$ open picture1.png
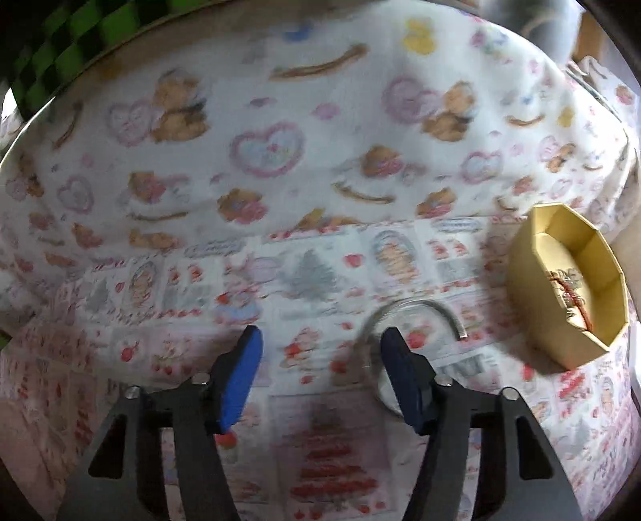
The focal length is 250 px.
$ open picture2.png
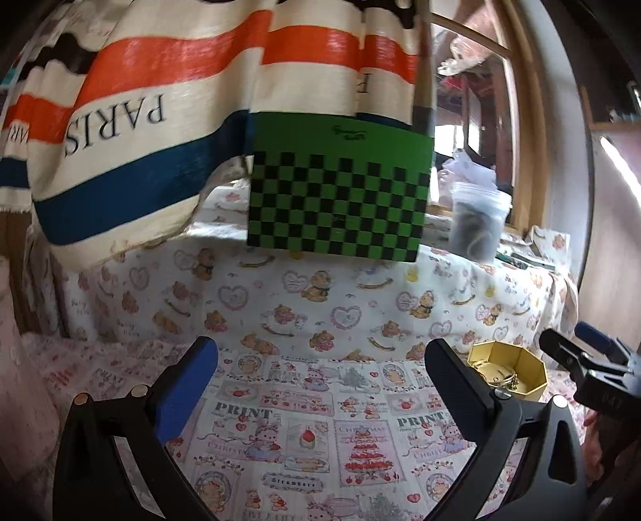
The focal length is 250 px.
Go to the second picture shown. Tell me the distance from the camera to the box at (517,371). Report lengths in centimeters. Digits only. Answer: 24.8
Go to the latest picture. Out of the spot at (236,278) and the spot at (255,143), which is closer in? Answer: spot at (255,143)
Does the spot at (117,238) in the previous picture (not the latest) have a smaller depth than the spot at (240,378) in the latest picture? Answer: Yes.
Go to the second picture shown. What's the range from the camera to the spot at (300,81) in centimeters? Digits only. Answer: 26.4
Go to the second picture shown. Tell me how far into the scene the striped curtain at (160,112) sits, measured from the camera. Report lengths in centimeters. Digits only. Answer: 18.3
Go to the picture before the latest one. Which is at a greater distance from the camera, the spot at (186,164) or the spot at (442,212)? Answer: spot at (442,212)
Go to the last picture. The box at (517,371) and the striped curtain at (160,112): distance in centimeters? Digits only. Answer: 56.1
